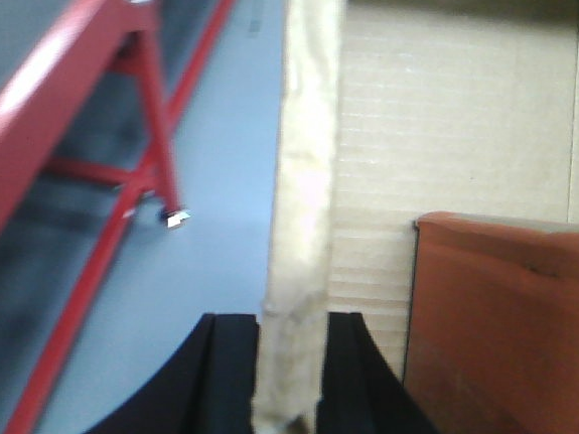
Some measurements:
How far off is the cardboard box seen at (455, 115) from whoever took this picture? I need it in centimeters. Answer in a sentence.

In camera coordinates, the cardboard box seen at (455, 115) has a depth of 26.8 centimeters.

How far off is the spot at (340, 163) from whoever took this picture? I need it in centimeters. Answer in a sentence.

In camera coordinates, the spot at (340, 163) has a depth of 26.5 centimeters.

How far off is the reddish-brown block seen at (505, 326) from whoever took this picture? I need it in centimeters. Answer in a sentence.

In camera coordinates, the reddish-brown block seen at (505, 326) has a depth of 27.7 centimeters.

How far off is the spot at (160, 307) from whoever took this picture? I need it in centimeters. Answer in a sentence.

In camera coordinates, the spot at (160, 307) has a depth of 104.2 centimeters.

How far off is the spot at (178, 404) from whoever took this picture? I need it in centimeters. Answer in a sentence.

In camera coordinates, the spot at (178, 404) has a depth of 7.6 centimeters.

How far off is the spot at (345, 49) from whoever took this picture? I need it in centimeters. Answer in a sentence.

In camera coordinates, the spot at (345, 49) has a depth of 26.2 centimeters.

